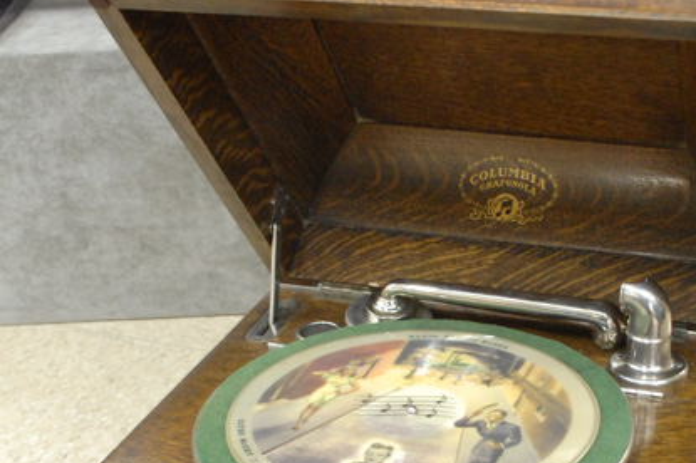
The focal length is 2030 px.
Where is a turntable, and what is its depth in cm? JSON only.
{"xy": [435, 369], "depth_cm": 142.6}
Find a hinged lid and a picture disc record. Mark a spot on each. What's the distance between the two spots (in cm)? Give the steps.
Hinged lid: at (458, 61), depth ≈ 147.9 cm
Picture disc record: at (411, 435), depth ≈ 134.8 cm
Offset across the image ≈ 27.3 cm
Depth offset = 147.9 - 134.8 = 13.1 cm
Straight-line distance = √(offset across the image² + depth offset²) = √(27.3² + 13.1²) = 30.3 cm
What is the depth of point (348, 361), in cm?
145.2
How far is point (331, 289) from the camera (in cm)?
161.1
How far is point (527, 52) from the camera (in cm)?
144.6
